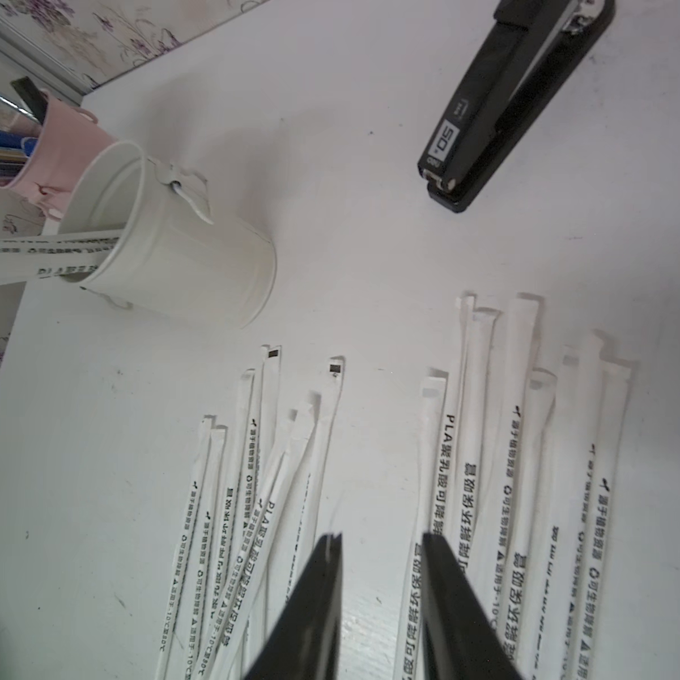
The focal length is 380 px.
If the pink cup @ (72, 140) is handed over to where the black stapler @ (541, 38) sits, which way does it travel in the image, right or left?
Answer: right
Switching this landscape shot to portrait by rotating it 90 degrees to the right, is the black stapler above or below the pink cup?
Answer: below
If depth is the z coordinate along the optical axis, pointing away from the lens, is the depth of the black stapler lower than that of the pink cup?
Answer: yes
